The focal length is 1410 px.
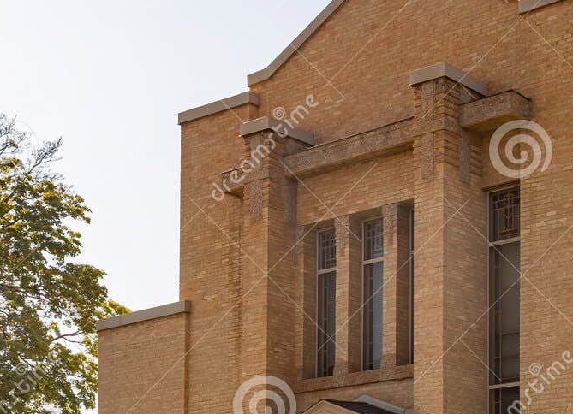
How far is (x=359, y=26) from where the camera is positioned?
29330 millimetres

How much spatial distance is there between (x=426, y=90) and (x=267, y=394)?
7.00 meters

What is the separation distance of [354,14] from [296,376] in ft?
25.0

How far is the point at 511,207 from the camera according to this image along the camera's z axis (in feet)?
86.0

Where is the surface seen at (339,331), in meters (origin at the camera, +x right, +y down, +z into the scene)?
(1.04, 2.45, 27.67)

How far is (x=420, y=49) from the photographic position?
2790cm

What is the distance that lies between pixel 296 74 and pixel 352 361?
661 centimetres

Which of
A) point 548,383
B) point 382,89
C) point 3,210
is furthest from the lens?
point 3,210

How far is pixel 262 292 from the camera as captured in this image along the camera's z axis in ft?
93.7

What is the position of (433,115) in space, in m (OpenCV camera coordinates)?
(2.70, -1.69, 25.89)

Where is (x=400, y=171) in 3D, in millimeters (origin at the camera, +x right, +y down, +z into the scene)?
(2199, -689, 27246)

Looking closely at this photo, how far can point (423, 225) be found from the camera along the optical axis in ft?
84.6

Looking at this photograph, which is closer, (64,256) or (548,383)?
(548,383)

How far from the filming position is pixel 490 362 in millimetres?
25723

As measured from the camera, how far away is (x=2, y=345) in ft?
127

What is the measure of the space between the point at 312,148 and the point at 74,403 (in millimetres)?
14451

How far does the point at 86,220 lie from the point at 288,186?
13198mm

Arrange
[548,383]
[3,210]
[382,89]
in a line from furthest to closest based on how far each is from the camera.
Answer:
1. [3,210]
2. [382,89]
3. [548,383]

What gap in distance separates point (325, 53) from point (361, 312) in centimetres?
571

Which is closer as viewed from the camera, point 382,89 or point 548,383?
point 548,383

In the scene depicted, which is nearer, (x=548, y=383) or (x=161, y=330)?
(x=548, y=383)

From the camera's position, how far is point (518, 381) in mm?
25183

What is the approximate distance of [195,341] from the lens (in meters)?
30.7
